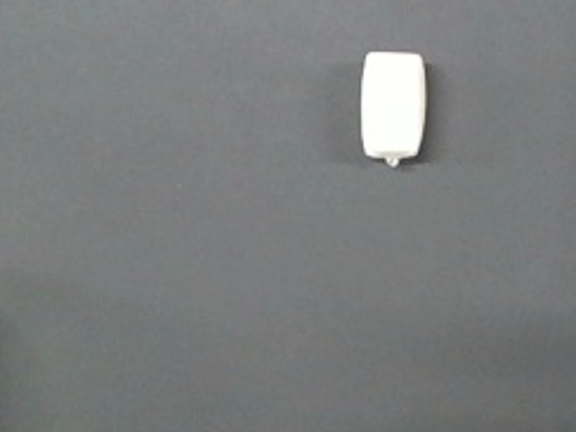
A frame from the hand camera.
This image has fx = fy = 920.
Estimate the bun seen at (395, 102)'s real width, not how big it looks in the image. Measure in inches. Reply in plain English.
Around 1.5 inches across.
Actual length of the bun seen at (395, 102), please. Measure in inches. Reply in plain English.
around 2.7 inches
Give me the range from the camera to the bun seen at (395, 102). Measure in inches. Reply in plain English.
Estimated at 21.4 inches.
